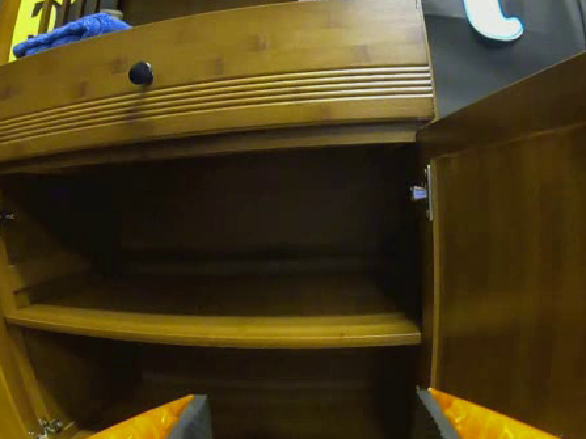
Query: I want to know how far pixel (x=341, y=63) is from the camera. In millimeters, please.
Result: approx. 385 millimeters
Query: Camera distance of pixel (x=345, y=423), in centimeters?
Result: approx. 67.6 centimeters
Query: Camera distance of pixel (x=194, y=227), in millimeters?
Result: approx. 849 millimeters
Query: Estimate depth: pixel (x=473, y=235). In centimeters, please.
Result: approx. 28.7 centimeters
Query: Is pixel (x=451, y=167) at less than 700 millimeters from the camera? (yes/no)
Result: yes
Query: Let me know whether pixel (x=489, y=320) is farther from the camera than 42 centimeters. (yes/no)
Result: no
